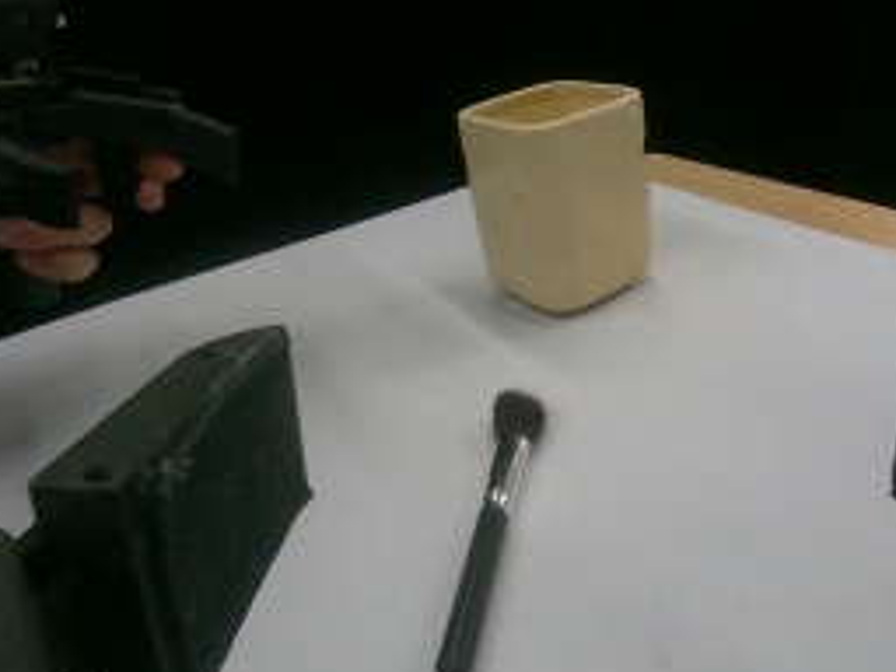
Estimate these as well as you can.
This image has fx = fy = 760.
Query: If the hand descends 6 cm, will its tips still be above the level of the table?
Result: yes
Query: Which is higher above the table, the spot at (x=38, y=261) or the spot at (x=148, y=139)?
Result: The spot at (x=148, y=139) is higher.
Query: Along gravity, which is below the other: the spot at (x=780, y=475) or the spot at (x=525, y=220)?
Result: The spot at (x=780, y=475) is lower.
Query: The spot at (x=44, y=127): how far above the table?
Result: Its height is 15.0 cm.
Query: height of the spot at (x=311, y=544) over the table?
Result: Its height is 0.0 cm.
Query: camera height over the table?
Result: It's 19.8 cm up.
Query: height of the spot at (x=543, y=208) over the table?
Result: It's 6.8 cm up.
